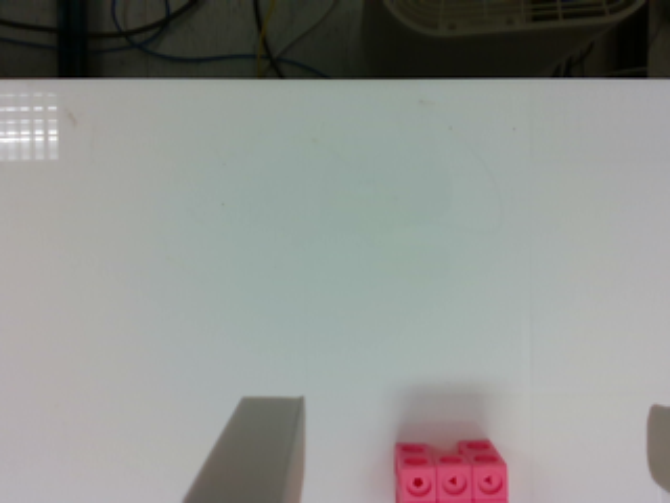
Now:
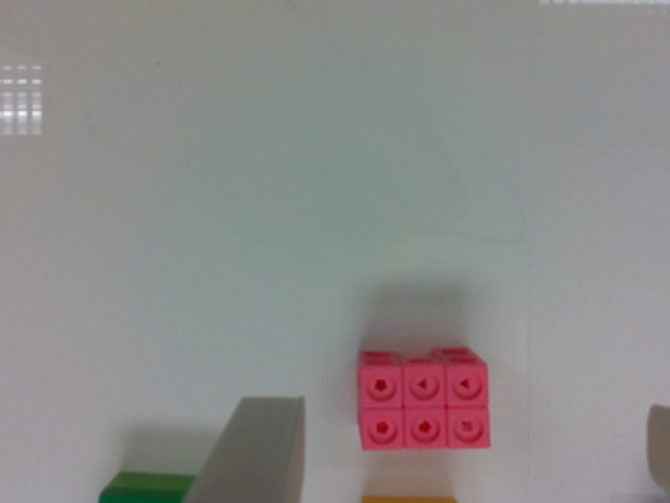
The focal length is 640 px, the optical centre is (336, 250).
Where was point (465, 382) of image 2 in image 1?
[489, 479]
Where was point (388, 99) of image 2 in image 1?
[417, 230]
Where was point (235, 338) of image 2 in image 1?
hidden
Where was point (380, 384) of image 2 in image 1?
[417, 481]
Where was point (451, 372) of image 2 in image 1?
[476, 471]
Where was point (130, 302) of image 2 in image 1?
[201, 406]
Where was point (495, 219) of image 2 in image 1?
[509, 330]
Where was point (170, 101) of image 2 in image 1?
[232, 235]
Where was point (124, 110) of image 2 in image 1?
[193, 243]
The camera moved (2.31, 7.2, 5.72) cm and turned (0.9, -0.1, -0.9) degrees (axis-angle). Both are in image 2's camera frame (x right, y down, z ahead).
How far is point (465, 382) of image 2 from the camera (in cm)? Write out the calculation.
Same point in image 1: (489, 479)
Lens distortion: small
Without the rotation = (489, 479) rotated by (-0.9, 0.1, 0.9) degrees = (487, 493)
Shift in y = 493 − 382 = 111 px
Pixels from centre = 493 − 250 = 243 px
Depth = (focal length × move down − pixels from centre × move ahead) / shift = (640 × 7.2 − 243 × 5.72) / 111 = (4608 − 1389.96) / 111 = 3218.04 / 111 = 29.0 cm
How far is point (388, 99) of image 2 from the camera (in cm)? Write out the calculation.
Same point in image 1: (417, 230)
Lens distortion: small
Without the rotation = (417, 230) rotated by (-0.9, 0.1, 0.9) degrees = (418, 241)
Shift in y = 241 − 99 = 142 px
Pixels from centre = 241 − 250 = -9 px
Depth = (focal length × move down − pixels from centre × move ahead) / shift = (640 × 7.2 − (-9) × 5.72) / 142 = (4608 − (-51.48)) / 142 = 4659.48 / 142 = 32.8 cm
